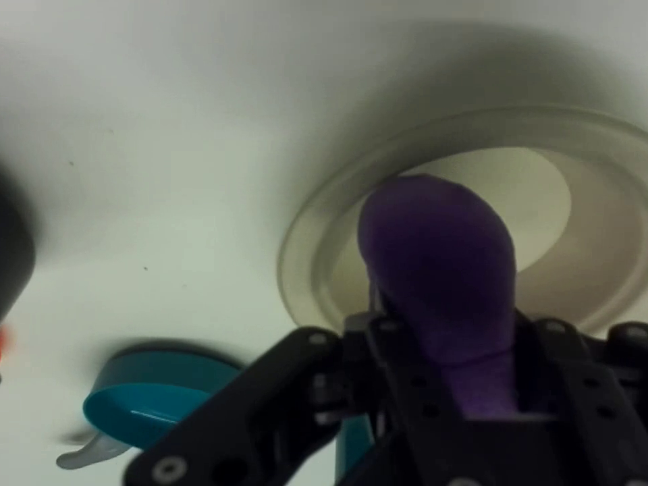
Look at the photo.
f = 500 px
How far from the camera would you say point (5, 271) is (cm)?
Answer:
20 centimetres
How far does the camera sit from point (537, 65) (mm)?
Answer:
169 millimetres
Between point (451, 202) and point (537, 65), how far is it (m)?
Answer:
0.06 metres
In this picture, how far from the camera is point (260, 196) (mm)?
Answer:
217 millimetres
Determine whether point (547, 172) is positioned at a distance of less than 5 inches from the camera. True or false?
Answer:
false
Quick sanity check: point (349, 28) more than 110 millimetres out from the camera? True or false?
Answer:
true
